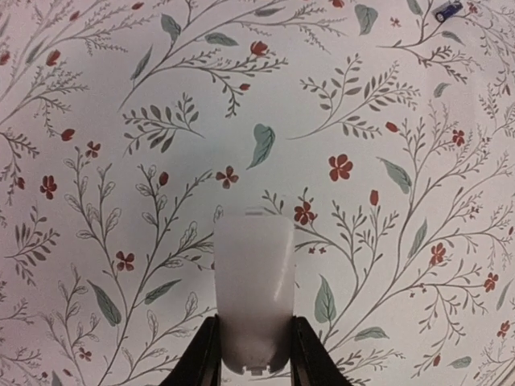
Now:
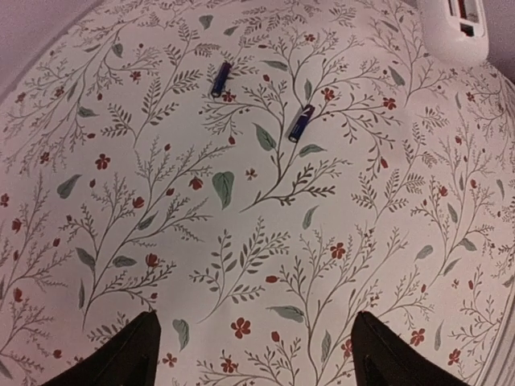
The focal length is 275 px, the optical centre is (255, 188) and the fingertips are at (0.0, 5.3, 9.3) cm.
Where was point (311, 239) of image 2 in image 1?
[438, 109]
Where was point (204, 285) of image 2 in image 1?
[315, 98]
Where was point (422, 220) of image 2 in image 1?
out of view
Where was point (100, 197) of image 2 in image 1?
out of view
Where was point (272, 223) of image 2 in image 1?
[406, 72]
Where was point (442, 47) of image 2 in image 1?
out of view
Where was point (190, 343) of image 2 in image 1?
[266, 162]
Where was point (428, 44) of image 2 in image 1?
out of view
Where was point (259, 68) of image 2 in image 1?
out of view
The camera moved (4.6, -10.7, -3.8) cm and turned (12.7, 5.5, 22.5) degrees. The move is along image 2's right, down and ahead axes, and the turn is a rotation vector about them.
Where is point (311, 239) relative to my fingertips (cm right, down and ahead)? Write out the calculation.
In image 1: (438, 109)
Lens distortion: too large to triangulate
Estimated depth ≈ 23.0 cm
Right of the camera = (x − centre x) × depth ÷ focal length = (311 − 255) × 23.0 ÷ 275 = 4.7 cm
Down from the camera = (y − centre y) × depth ÷ focal length = (239 − 188) × 23.0 ÷ 275 = 4.3 cm
From the fingertips = (right, down, depth) − fingertips = (4.7, 4.3, 23.0) − (0.0, 5.3, 9.3) = (4.7, -1.0, 13.7) cm
Is that point where the fingertips would close? no
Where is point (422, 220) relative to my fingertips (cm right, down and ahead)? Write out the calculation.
In image 1: out of view, so can't triangulate
Estimated depth ≈ 24.0 cm
Right of the camera ≈ 16.8 cm
Down from the camera ≈ 3.2 cm
From the fingertips = (right, down, depth) − fingertips = (16.8, 3.2, 24.0) − (0.0, 5.3, 9.3) = (16.8, -2.1, 14.7) cm
Is that point where the fingertips would close? no
